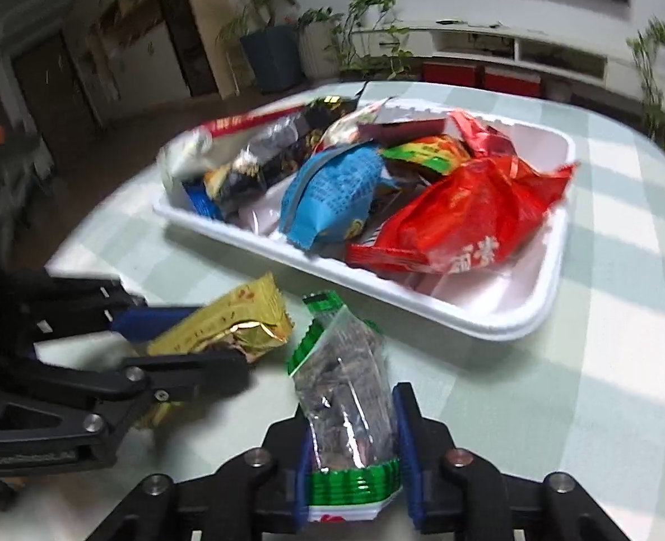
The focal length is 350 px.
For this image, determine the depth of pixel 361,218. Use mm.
Approx. 172 mm.

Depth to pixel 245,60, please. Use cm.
Approx. 232.6 cm.

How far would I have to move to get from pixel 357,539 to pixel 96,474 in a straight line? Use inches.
Approx. 5.8 in.

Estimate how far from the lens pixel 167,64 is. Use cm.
Approx. 258.7 cm.

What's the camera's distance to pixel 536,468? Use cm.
Approx. 9.5 cm.

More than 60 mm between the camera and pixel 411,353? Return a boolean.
True

